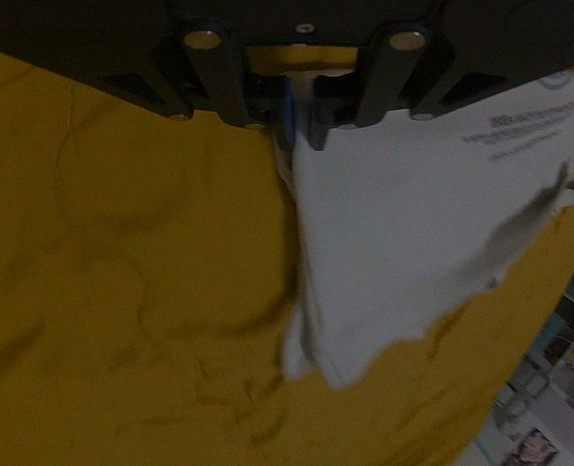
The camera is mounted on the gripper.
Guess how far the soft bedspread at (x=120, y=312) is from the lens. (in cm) approximately 17.9 centimetres
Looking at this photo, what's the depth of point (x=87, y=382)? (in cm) approximately 19.7 centimetres
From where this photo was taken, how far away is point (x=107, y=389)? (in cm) approximately 21.3 centimetres
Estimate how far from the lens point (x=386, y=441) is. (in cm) approximately 85.0 centimetres
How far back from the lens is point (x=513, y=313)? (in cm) approximately 69.4 centimetres
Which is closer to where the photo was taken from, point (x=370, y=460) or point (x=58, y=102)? point (x=58, y=102)
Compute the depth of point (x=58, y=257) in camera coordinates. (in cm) approximately 13.8 centimetres
